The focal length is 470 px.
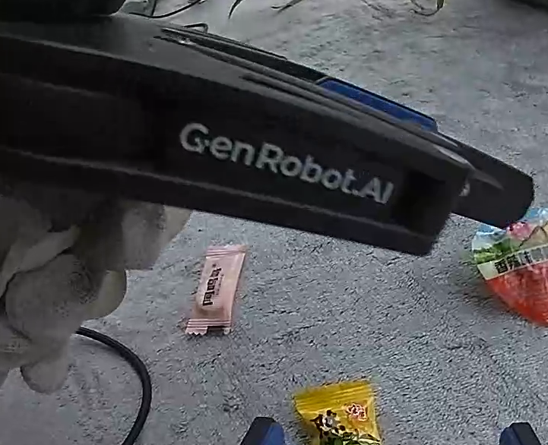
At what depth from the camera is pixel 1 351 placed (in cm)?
11.3

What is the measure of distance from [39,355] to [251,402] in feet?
0.280

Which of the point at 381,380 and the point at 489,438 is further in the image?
the point at 381,380

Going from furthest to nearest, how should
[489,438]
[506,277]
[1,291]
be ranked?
[506,277] > [489,438] > [1,291]

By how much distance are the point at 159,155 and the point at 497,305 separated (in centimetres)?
14.5

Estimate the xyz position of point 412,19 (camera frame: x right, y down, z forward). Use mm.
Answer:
(99, -166, 338)

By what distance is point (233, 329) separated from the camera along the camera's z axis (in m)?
0.198

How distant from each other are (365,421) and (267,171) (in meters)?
0.112

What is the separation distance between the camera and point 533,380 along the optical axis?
0.136 meters

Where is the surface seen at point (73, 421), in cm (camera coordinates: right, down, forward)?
(-10.3, 8.9, 19.9)

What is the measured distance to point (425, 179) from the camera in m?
0.072

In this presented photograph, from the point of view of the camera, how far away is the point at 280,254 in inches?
8.53

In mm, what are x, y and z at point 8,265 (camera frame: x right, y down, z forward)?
(-67, 7, 103)

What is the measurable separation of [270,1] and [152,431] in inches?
16.71

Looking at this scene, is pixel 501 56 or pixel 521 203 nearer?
pixel 521 203

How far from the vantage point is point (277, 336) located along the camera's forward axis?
0.188 meters

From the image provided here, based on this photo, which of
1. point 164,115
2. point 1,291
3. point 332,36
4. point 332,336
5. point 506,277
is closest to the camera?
point 164,115

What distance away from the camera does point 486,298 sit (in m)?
0.164

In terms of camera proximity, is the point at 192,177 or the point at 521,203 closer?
the point at 192,177

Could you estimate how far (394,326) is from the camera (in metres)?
0.171

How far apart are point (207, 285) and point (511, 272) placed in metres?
0.134

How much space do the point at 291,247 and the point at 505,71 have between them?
17.6 cm

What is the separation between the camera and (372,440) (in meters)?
0.140
